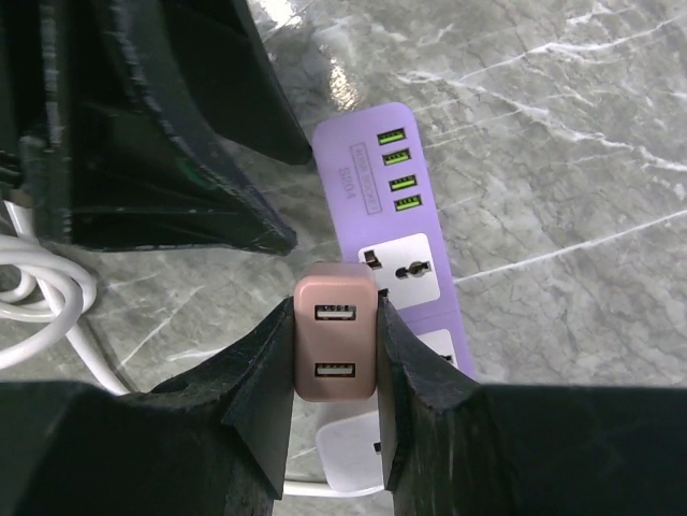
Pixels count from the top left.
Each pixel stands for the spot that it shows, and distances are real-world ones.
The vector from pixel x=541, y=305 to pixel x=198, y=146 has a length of 20.3 cm.
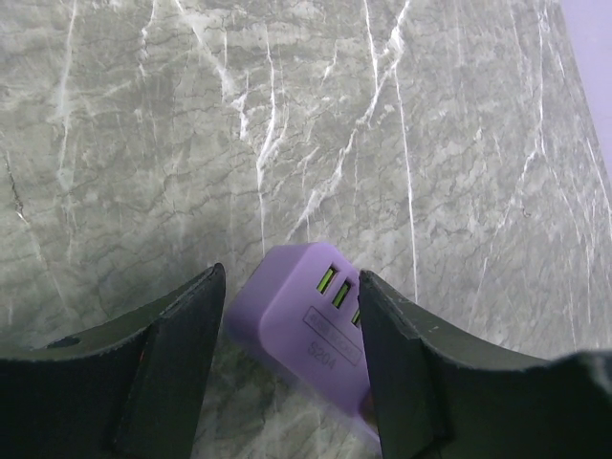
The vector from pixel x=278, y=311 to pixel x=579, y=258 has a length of 38.5 cm.
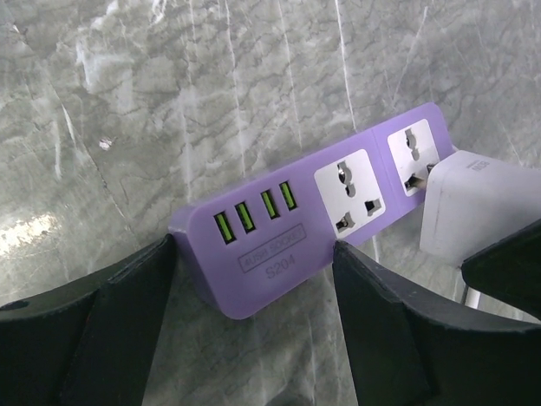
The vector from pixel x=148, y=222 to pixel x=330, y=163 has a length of 8.7 cm.
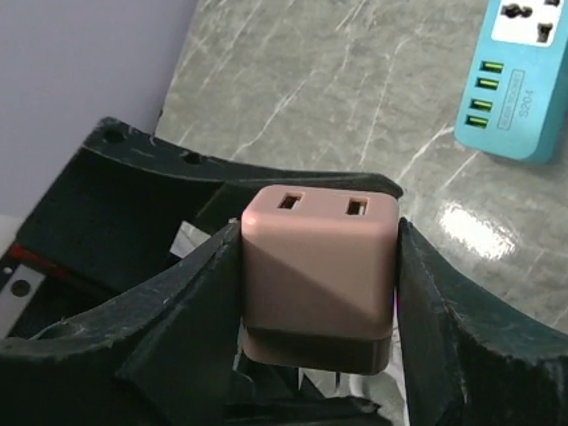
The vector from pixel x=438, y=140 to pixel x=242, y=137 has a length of 21.2 cm.
